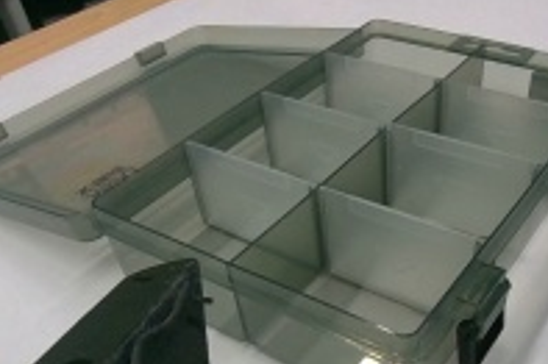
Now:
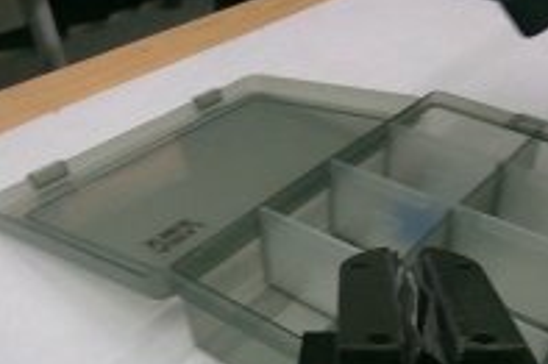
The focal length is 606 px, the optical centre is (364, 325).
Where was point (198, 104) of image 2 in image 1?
[140, 59]
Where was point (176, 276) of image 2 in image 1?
[101, 215]
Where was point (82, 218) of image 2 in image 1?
[19, 175]
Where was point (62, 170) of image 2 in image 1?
[0, 132]
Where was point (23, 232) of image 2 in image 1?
out of view
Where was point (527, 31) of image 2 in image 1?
out of view
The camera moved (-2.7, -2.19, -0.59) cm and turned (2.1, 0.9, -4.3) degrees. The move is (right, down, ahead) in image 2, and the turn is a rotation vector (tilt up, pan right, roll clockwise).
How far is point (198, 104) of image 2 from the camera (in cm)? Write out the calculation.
Same point in image 1: (140, 59)
Lens distortion: small
Without the rotation = (140, 59) rotated by (-2.1, -0.9, 4.3) degrees = (152, 68)
Parallax in x = 152 - 198 = -46 px
Pixels from centre = 152 - 364 = -212 px
Depth = (focal length * move right - pixels from centre * move ahead) / parallax = (606 * (-2.7) - (-212) * (-0.59)) / (-46) = (-1636.2 - 125.08) / (-46) = -1761.28 / (-46) = 38.3 cm
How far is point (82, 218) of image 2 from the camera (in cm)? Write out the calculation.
Same point in image 1: (19, 175)
Lens distortion: small
Without the rotation = (19, 175) rotated by (-2.1, -0.9, 4.3) degrees = (21, 171)
Parallax in x = 21 - 82 = -61 px
Pixels from centre = 21 - 364 = -343 px
Depth = (focal length * move right - pixels from centre * move ahead) / parallax = (606 * (-2.7) - (-343) * (-0.59)) / (-61) = (-1636.2 - 202.37) / (-61) = -1838.57 / (-61) = 30.1 cm
